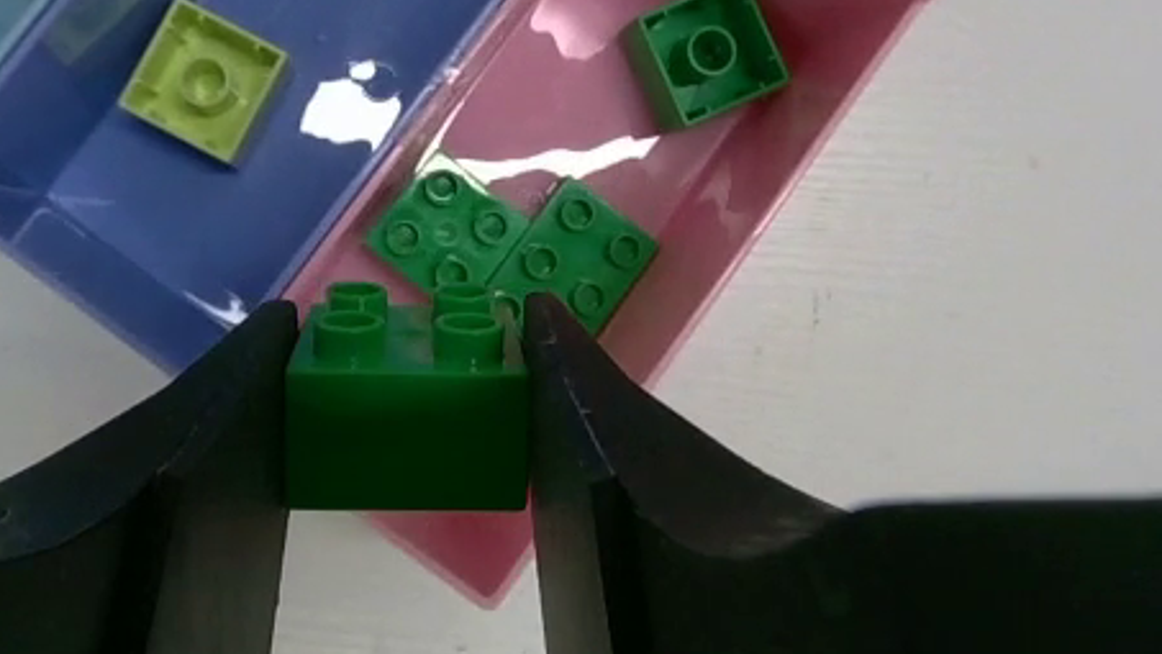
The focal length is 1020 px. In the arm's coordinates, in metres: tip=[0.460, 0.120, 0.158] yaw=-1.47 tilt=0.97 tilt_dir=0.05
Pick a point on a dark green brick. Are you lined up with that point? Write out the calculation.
Dark green brick: at (406, 380)
Where the gripper would land if lowered straight down: (413, 317)
Gap right in the image ≈ -0.002 m
Gap up in the image ≈ -0.007 m
Image right, in the arm's axes = (cos(yaw), sin(yaw)) = (cos(-1.47), sin(-1.47)) = (0.101, -0.995)
Image up, in the arm's axes = (-sin(yaw), cos(yaw)) = (0.995, 0.101)
Move = gap right × image right + gap up × image up = -0.002 × (0.101, -0.995) + (-0.007) × (0.995, 0.101) = (-0.007, 0.001) m
New position = tip + move = (0.460, 0.120) + (-0.007, 0.001) = (0.453, 0.121) m
Length of the move = √((-0.007)² + 0.001²) = 0.007 m
Lined up (within 0.02 m)? 0.007 < 0.02, so yes
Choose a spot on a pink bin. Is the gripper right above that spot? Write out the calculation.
Pink bin: at (791, 167)
Where the gripper would land if lowered straight down: (413, 317)
Gap right in the image ≈ 0.083 m
Gap up in the image ≈ 0.029 m
Image right, in the arm's axes = (cos(yaw), sin(yaw)) = (cos(-1.47), sin(-1.47)) = (0.101, -0.995)
Image up, in the arm's axes = (-sin(yaw), cos(yaw)) = (0.995, 0.101)
Move = gap right × image right + gap up × image up = 0.083 × (0.101, -0.995) + 0.029 × (0.995, 0.101) = (0.037, -0.080) m
New position = tip + move = (0.460, 0.120) + (0.037, -0.080) = (0.497, 0.040) m
Length of the move = √(0.037² + (-0.080)²) = 0.088 m
Lined up (within 0.02 m)? 0.088 ≥ 0.02, so no
